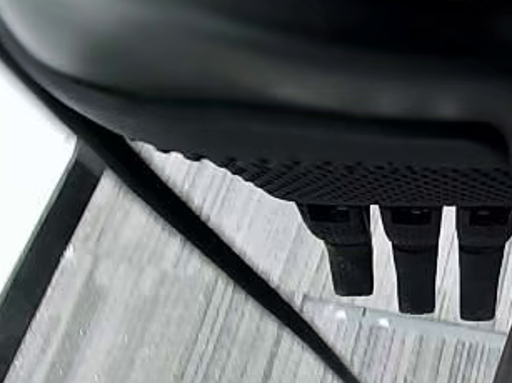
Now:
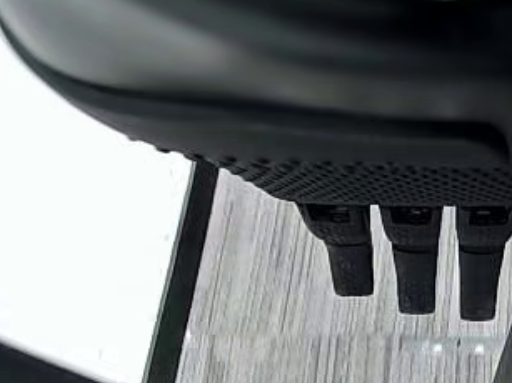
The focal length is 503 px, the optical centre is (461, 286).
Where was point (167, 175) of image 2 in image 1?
hidden
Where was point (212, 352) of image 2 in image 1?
[92, 274]
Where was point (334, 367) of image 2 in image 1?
[226, 310]
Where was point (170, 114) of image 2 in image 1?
on the gripper
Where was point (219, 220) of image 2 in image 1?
hidden
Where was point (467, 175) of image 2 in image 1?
on the gripper
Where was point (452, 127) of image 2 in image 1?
on the gripper
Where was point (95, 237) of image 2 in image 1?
out of view
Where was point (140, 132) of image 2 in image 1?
on the gripper
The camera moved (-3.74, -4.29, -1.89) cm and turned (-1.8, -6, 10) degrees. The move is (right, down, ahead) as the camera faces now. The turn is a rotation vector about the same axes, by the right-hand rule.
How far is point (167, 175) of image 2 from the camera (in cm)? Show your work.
Match in image 1: hidden, so can't triangulate
Depth by eye ≈ 59.7 cm
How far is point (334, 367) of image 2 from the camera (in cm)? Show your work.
Match in image 1: (226, 310)
Lens distortion: small
Corrected for the turn = (226, 310) rotated by (1.8, 6, -10) degrees = (294, 328)
Parallax in x = 294 − 334 = -40 px
Pixels from centre = 294 − 461 = -167 px
Depth = (focal length × move right − pixels from centre × move ahead) ÷ parallax = (503 × (-3.74) − (-167) × (-1.89)) ÷ (-40) = (-1881.22 − 315.63) ÷ (-40) = -2196.85 ÷ (-40) = 54.9 cm
